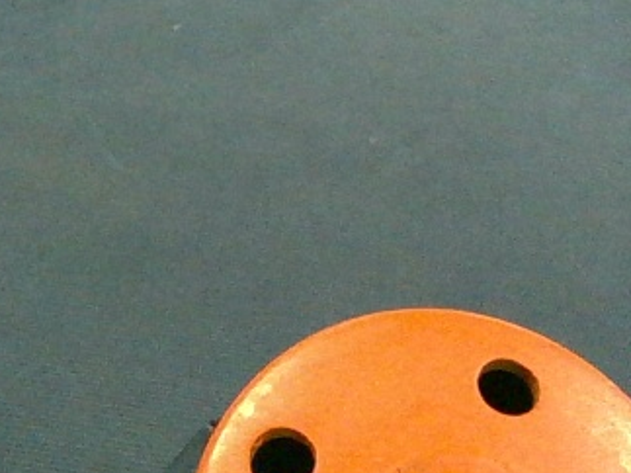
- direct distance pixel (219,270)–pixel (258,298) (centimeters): 2.5
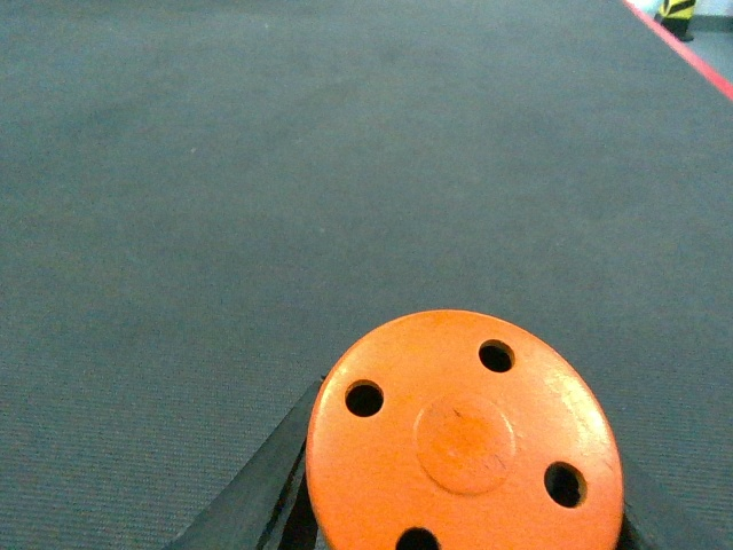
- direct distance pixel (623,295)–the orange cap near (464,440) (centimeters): 29.0
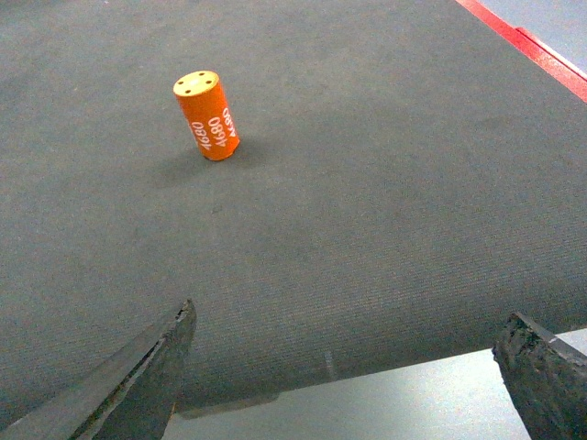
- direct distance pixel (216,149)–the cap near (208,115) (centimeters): 3.9
